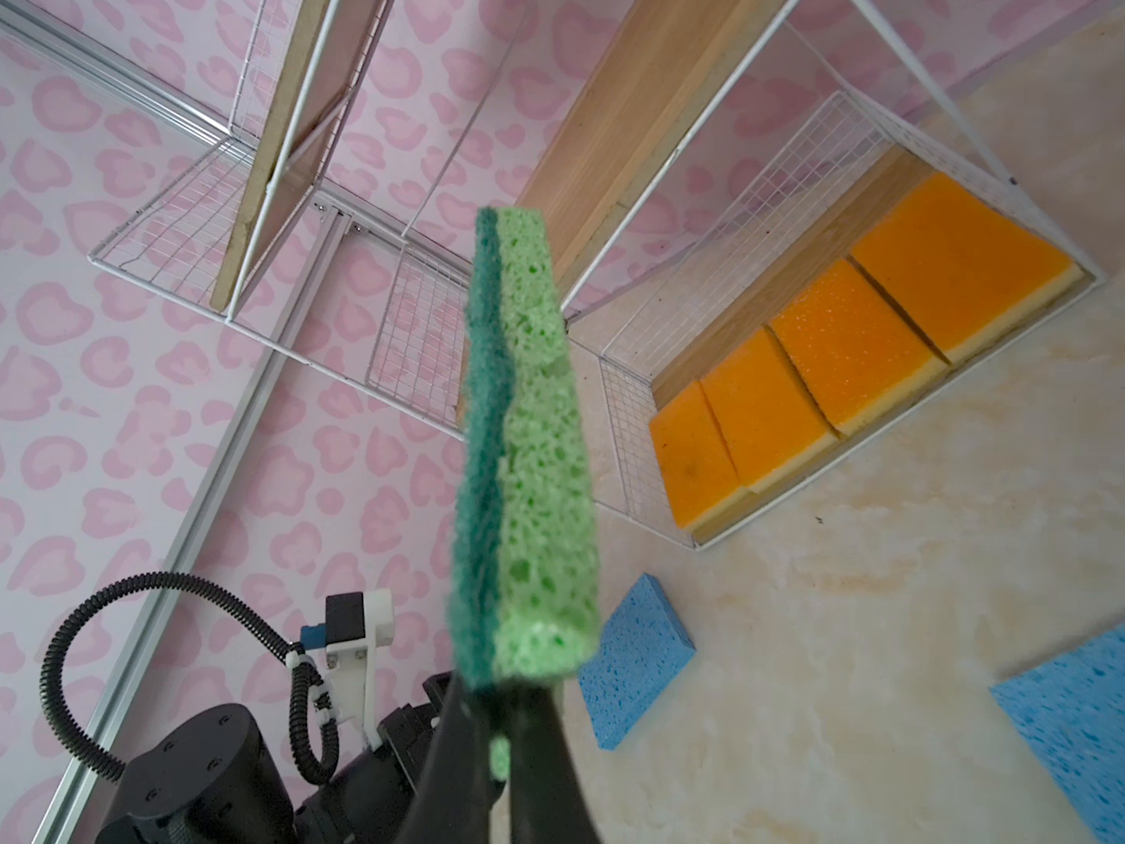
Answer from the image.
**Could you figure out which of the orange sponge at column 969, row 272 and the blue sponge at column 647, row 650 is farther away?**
The blue sponge.

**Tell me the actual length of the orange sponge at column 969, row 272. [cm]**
Approx. 11.2 centimetres.

